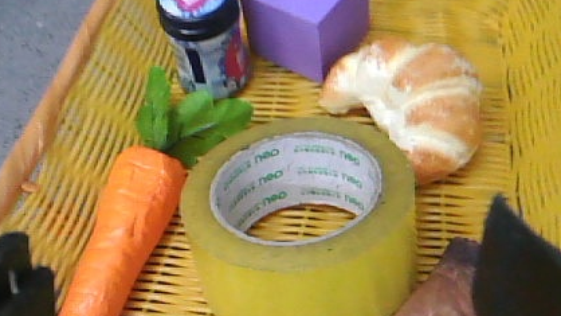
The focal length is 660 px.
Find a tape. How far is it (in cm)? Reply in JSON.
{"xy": [306, 293], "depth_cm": 28.0}
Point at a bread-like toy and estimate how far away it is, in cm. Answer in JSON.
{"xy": [419, 92], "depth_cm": 37.4}
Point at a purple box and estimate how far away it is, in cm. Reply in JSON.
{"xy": [306, 4], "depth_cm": 40.5}
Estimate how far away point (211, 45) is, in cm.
39.1
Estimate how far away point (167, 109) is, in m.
0.38
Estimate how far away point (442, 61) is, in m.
0.38
